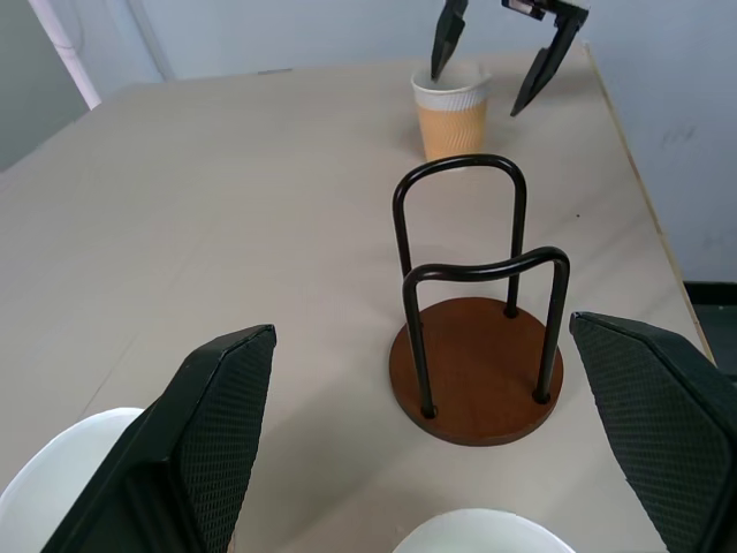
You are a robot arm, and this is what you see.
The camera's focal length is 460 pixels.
Query: Estimate the camera's range to the holder at 478,369.
A) 13.8 centimeters B) 24.9 centimeters
Result: B
Query: What's the distance to pixel 454,128 from the camera position?
A) 38.8 centimeters B) 20.6 centimeters C) 73.2 centimeters D) 137.8 centimeters
Result: A
Query: Which one is more in the foreground, pixel 447,51 or pixel 675,338?
A) pixel 447,51 B) pixel 675,338
Result: B
